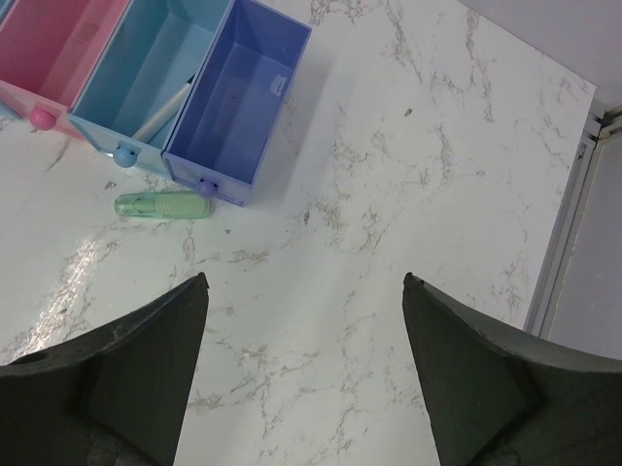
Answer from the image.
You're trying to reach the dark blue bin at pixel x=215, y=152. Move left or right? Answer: Left.
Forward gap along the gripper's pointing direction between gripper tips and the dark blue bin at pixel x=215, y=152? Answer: About 22.7 centimeters.
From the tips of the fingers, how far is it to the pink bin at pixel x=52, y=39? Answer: About 36.5 centimeters.
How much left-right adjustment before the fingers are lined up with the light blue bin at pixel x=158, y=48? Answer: 14.8 centimeters to the left.
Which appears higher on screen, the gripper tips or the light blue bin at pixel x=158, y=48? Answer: The light blue bin at pixel x=158, y=48.
